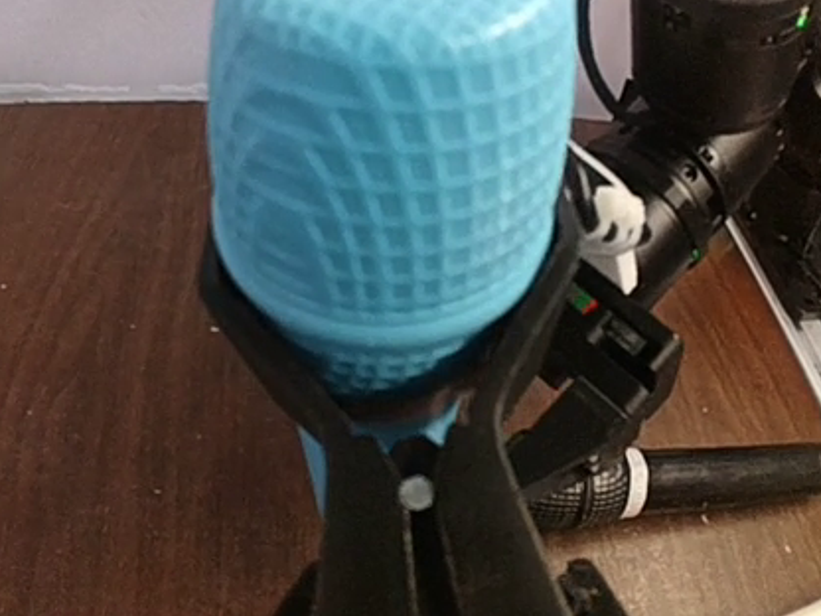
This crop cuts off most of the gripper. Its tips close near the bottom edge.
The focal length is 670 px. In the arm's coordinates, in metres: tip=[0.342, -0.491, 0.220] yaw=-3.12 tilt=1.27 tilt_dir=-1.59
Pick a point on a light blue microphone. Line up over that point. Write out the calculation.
Light blue microphone: pixel (391, 56)
Going straight down, the gripper lands at: (449, 594)
Gap right in the image ≈ -0.014 m
Gap up in the image ≈ 0.032 m
Image right, in the arm's axes = (cos(yaw), sin(yaw)) = (cos(-3.12), sin(-3.12)) = (-1.000, -0.022)
Image up, in the arm's axes = (-sin(yaw), cos(yaw)) = (0.022, -1.000)
Move = gap right × image right + gap up × image up = -0.014 × (-1.000, -0.022) + 0.032 × (0.022, -1.000) = (0.015, -0.032) m
Goal = tip + move = (0.342, -0.491) + (0.015, -0.032) = (0.357, -0.523) m
Distance to move = √(0.015² + (-0.032)²) = 0.035 m
Lined up before moving (within 0.02 m)? 0.035 ≥ 0.02, so no
